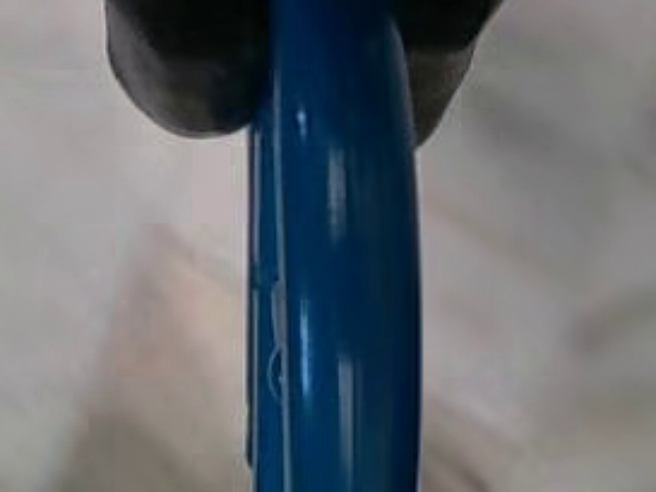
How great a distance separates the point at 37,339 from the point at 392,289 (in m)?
0.610

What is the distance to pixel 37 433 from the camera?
2.121 feet

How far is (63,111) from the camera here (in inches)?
24.08

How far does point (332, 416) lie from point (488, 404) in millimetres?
636

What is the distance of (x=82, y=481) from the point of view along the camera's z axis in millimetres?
654

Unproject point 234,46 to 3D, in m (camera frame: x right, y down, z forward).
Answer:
(-0.007, -0.015, 0.070)

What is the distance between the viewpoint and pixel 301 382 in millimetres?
62

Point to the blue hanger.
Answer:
(332, 402)

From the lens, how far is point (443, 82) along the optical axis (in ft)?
0.274

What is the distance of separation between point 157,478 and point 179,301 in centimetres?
12.4

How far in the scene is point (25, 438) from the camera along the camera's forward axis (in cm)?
64.7

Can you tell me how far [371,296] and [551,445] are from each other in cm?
67.8

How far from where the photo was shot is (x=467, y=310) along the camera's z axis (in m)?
0.657

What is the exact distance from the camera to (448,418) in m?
0.675

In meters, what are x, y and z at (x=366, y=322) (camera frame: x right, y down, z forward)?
(0.002, 0.005, 0.061)

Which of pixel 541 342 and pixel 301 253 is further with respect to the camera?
pixel 541 342

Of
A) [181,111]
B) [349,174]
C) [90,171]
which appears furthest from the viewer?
[90,171]

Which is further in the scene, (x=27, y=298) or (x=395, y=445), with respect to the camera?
(x=27, y=298)
